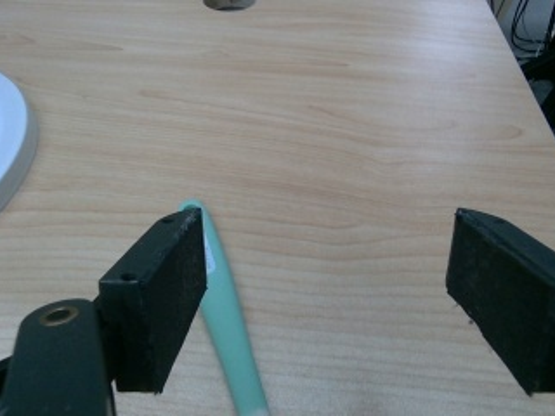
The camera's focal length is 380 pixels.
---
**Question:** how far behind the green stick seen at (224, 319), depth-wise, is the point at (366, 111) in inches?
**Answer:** 3.7 inches

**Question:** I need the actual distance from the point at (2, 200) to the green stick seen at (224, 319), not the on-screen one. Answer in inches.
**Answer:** 5.3 inches

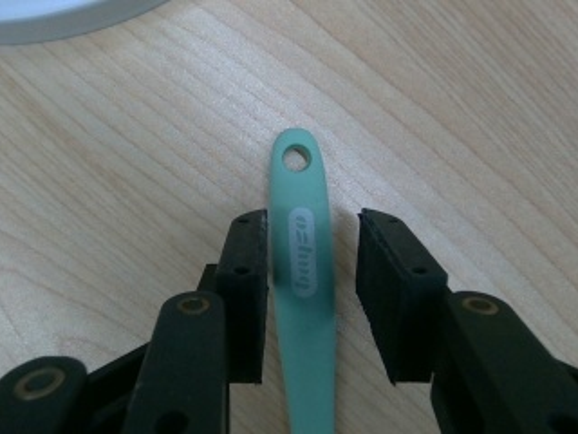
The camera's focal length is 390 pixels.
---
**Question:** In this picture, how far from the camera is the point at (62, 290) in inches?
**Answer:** 4.4 inches

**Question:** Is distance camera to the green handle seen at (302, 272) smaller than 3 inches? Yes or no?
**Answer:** no

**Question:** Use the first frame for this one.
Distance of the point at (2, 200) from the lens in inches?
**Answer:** 7.7 inches

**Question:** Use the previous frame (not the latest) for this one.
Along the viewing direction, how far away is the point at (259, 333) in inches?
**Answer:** 6.1 inches

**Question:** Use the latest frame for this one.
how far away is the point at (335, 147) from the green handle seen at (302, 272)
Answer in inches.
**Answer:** 1.6 inches

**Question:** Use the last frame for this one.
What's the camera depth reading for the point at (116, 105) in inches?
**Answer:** 4.4 inches

